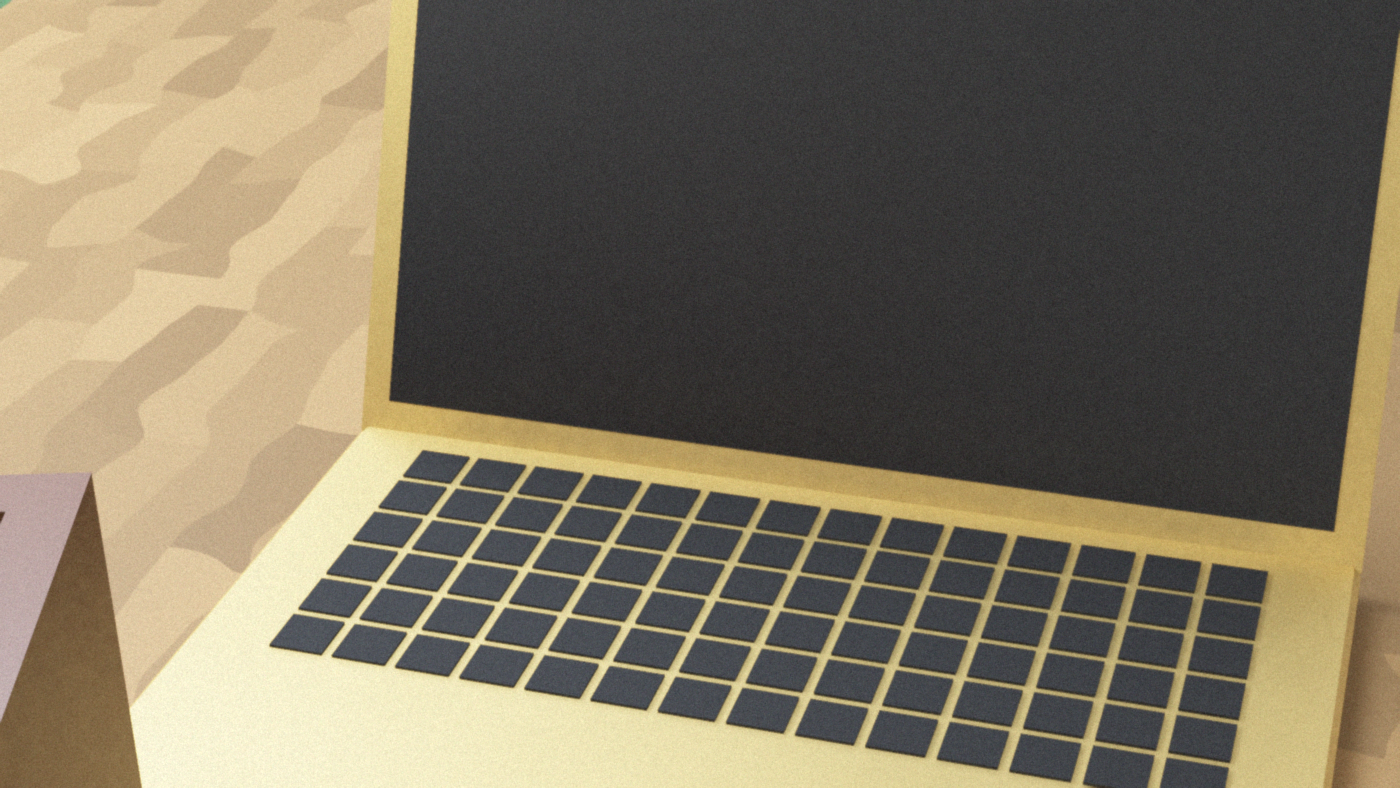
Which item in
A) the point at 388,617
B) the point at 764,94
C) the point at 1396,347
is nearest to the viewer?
the point at 388,617

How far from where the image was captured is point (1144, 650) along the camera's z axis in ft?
2.256

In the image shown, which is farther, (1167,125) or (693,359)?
(693,359)

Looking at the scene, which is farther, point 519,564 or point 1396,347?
point 1396,347

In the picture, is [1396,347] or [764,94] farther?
[1396,347]

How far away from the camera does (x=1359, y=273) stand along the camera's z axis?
0.713 m

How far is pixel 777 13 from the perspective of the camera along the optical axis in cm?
75.2

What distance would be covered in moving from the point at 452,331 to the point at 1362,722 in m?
0.303

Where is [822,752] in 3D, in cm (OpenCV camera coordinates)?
(3.2, 9.3, 65.2)

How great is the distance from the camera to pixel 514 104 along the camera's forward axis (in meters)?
0.779

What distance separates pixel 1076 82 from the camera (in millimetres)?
729

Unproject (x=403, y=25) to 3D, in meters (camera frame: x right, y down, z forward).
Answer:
(-0.093, -0.116, 0.787)

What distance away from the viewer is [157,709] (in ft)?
2.212

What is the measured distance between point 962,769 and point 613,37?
0.257m

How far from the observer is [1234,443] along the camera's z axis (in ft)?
2.391

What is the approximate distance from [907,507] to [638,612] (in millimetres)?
97

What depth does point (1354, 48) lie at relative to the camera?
0.706 metres

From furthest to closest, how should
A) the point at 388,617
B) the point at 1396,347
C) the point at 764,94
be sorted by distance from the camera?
the point at 1396,347, the point at 764,94, the point at 388,617

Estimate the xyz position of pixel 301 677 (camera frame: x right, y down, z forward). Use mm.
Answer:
(-109, 78, 686)

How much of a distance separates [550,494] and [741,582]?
7.7 centimetres

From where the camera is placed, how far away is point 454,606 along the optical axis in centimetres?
71.3

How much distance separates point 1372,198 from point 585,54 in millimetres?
239
